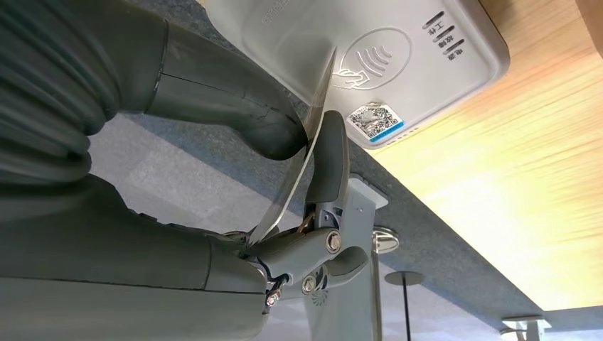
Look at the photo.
Point (x=377, y=102) is how far from the camera? Tell me briefly. Answer: I'd estimate 15.5 centimeters.
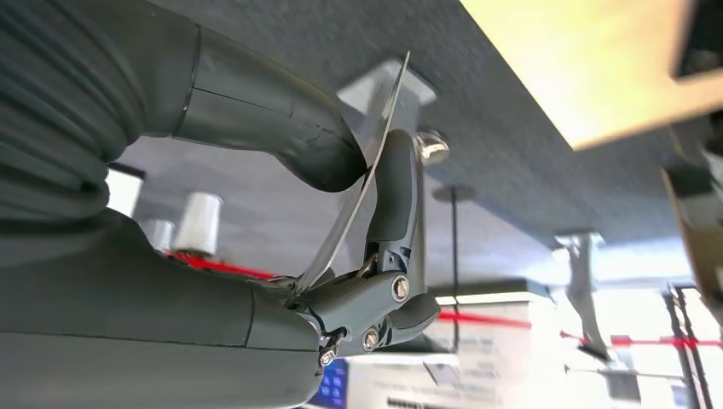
Point (x=428, y=161) is how far from the camera? Tell me briefly. Answer: I'd estimate 219.5 centimeters.
